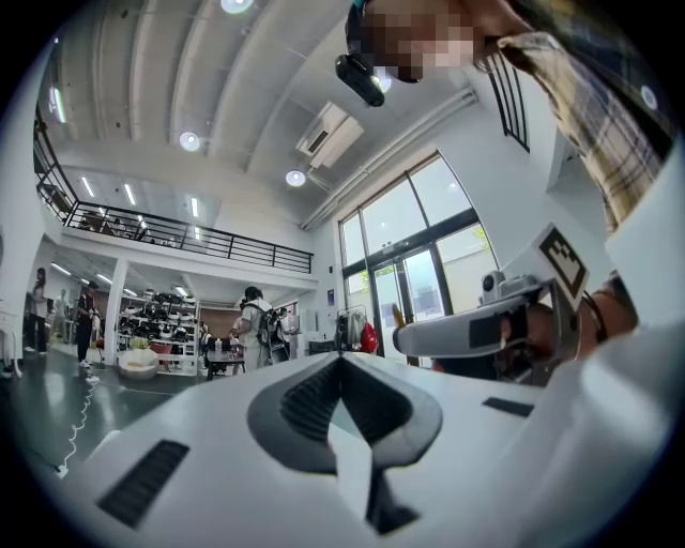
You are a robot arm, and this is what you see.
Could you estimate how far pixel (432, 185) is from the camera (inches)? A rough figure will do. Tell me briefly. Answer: The distance between the lens and pixel (432, 185) is 116 inches.
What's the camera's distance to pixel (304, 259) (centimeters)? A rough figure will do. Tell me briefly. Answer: Along the camera's viewing axis, pixel (304, 259) is 524 centimeters out.
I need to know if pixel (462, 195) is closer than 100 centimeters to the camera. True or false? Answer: false
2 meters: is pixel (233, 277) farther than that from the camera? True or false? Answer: true
